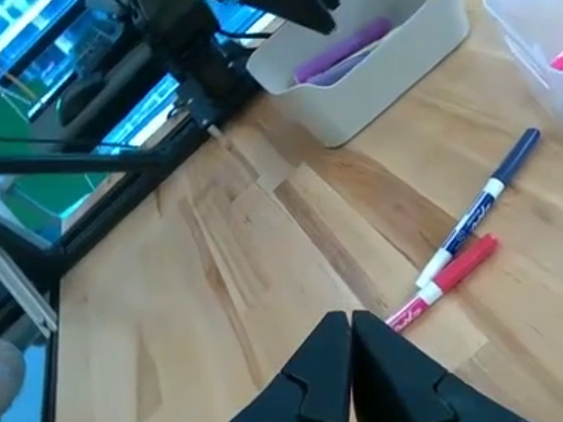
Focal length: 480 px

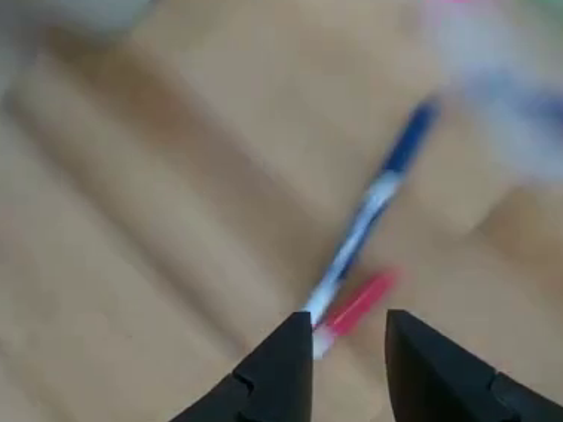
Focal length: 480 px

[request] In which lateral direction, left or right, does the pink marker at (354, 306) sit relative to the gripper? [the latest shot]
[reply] Right.
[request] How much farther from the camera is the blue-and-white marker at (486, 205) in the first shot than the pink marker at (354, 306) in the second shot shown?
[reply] 76 millimeters.
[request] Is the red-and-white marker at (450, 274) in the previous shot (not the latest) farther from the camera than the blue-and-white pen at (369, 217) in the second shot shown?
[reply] Yes.
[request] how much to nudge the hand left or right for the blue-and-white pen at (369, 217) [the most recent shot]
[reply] 21 millimeters right.
